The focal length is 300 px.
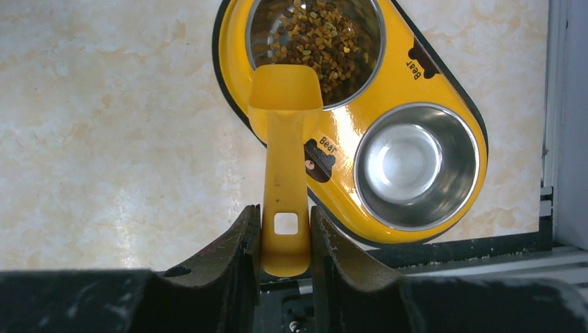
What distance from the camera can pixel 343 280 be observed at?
0.061 metres

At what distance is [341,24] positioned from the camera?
32.5cm

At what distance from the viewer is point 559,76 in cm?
36.0

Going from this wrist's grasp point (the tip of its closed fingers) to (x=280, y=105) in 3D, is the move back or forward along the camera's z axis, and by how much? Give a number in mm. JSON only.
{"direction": "forward", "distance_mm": 61}

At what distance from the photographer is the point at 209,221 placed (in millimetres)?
362

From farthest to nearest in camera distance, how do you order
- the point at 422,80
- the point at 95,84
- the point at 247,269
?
the point at 95,84, the point at 422,80, the point at 247,269

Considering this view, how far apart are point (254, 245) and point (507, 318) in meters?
0.076

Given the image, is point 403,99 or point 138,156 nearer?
point 403,99

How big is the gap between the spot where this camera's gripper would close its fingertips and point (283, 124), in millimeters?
61

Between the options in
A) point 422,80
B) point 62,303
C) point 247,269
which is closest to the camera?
point 62,303

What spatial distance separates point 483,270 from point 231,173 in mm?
351

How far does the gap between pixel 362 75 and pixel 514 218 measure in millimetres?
277

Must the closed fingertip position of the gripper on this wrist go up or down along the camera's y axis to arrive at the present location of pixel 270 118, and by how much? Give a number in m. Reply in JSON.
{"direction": "up", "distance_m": 0.052}

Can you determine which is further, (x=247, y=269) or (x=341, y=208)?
(x=341, y=208)

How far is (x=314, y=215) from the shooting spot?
12.7cm

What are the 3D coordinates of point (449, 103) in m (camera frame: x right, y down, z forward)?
(0.162, -0.069, 0.312)

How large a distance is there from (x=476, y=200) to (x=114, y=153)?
0.445 metres

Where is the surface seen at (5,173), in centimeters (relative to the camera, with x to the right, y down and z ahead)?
(-33.0, 0.5, 33.9)

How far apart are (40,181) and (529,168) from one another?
593 millimetres

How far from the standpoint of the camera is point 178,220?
1.178 feet

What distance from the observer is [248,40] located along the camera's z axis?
0.292 metres

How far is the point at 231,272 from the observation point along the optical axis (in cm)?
7.0

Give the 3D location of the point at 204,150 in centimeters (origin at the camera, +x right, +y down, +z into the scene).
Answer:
(-10.5, -2.1, 34.9)

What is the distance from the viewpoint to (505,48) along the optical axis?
1.158ft

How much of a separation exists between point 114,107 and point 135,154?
57 mm

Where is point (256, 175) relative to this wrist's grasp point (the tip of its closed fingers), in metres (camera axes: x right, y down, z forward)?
(-0.041, -0.013, 0.208)
